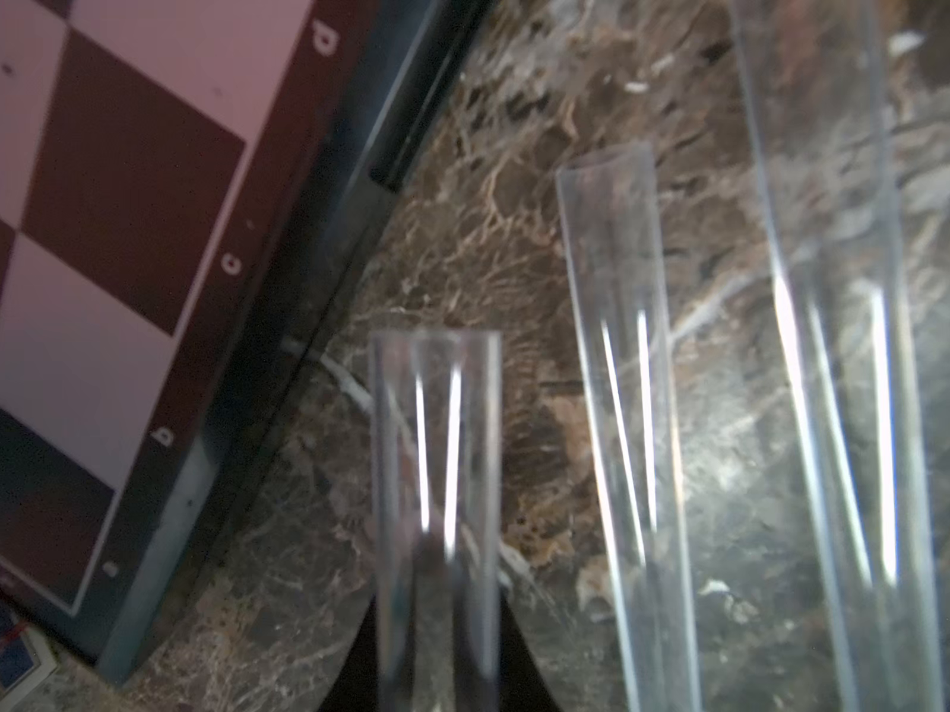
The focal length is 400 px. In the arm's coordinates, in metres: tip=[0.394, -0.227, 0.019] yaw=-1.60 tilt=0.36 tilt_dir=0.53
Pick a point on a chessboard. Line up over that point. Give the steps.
Chessboard: pixel (92, 137)
Where the gripper would land: (435, 563)
Gap right in the image ≈ -0.047 m
Gap up in the image ≈ 0.085 m
Image right, in the arm's axes = (cos(yaw), sin(yaw)) = (cos(-1.60), sin(-1.60)) = (-0.029, -1.000)
Image up, in the arm's axes = (-sin(yaw), cos(yaw)) = (1.000, -0.029)
Move = gap right · image right + gap up · image up = -0.047 · (-0.029, -1.000) + 0.085 · (1.000, -0.029) = (0.086, 0.045) m
Goal = tip + move = (0.394, -0.227) + (0.086, 0.045) = (0.480, -0.182) m
Length of the move = √(0.086² + 0.045²) = 0.097 m
Lined up already (within 0.02 m)? 0.097 ≥ 0.02, so no
